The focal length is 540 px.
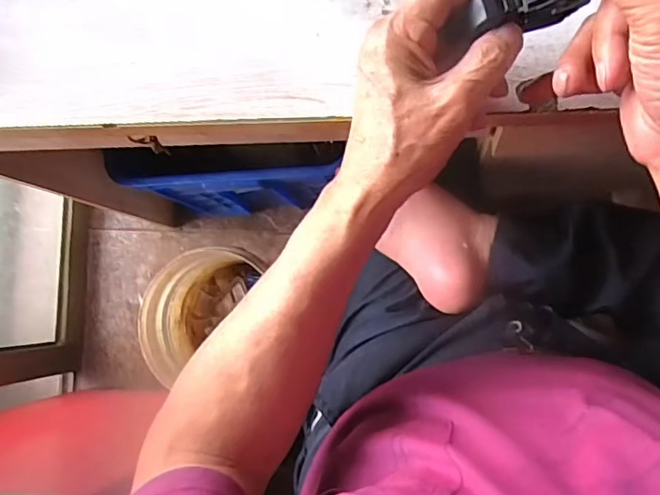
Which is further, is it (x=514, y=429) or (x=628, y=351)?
(x=628, y=351)

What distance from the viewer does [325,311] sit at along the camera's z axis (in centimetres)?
33.7

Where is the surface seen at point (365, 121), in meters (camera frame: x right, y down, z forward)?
(0.020, -0.068, 0.302)

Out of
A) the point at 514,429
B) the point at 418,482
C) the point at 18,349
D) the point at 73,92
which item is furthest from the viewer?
the point at 18,349

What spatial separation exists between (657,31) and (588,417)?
0.209 m

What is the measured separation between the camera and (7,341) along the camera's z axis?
1189 mm

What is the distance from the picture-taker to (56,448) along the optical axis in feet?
3.721

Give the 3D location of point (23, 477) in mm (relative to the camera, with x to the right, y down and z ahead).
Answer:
(-618, 467, 1065)

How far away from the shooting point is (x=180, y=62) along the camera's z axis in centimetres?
39.5

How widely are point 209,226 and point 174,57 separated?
0.788m

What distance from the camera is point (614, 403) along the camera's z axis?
32.8 cm

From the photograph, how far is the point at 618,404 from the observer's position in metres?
0.328

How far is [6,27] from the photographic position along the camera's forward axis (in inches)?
16.62

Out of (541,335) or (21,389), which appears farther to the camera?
(21,389)

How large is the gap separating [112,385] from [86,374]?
0.203 feet

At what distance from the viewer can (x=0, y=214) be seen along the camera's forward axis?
115.9 cm

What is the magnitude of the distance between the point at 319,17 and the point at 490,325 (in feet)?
0.922

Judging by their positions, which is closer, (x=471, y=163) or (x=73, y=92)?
(x=73, y=92)

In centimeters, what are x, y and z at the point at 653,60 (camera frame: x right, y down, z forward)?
(14.5, -8.3, 24.9)

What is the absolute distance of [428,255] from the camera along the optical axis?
20.19 inches

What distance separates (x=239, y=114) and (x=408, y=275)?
0.238 metres

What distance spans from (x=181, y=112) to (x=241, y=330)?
16.2 cm

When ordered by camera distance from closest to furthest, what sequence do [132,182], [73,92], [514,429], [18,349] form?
[514,429] → [73,92] → [132,182] → [18,349]
